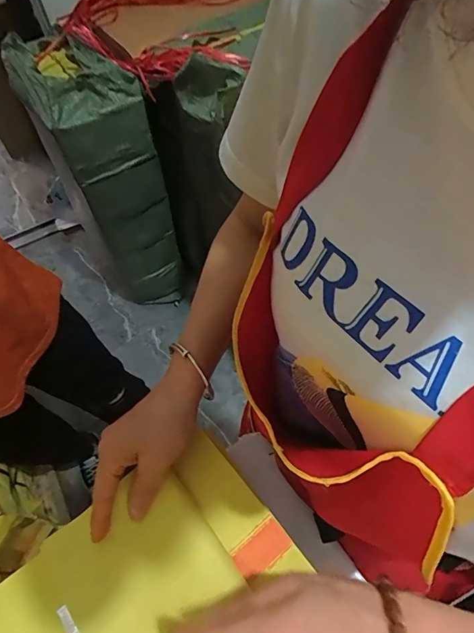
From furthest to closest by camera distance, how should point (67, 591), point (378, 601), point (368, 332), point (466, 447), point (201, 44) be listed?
point (201, 44) → point (67, 591) → point (378, 601) → point (368, 332) → point (466, 447)

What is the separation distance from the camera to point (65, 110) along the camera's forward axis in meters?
1.007

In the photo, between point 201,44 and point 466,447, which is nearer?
point 466,447

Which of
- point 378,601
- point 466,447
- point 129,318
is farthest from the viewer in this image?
point 129,318

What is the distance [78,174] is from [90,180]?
37 millimetres

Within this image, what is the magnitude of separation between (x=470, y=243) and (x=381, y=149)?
0.055 metres

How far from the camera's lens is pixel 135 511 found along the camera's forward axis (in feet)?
1.026

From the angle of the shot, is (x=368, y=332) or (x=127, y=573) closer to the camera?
(x=368, y=332)

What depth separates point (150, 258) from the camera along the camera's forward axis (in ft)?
5.118

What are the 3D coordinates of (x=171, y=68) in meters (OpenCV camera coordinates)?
(-0.177, -0.672, 1.100)

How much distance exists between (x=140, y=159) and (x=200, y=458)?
40.52 inches

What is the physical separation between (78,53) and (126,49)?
0.815ft

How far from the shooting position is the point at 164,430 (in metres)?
0.314

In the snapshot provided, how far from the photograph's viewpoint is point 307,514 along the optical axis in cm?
37.2

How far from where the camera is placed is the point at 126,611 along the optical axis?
285mm

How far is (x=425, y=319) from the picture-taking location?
6.60 inches

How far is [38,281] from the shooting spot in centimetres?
73.9

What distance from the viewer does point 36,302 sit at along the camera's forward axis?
2.364ft

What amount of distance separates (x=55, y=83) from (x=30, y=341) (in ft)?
2.348

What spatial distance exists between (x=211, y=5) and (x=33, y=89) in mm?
789

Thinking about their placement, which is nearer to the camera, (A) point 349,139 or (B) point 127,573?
(A) point 349,139

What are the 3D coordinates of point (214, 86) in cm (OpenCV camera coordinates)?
(-4.9, -51.3, 90.7)

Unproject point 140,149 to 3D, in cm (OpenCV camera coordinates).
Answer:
(-26.9, -46.7, 113.2)
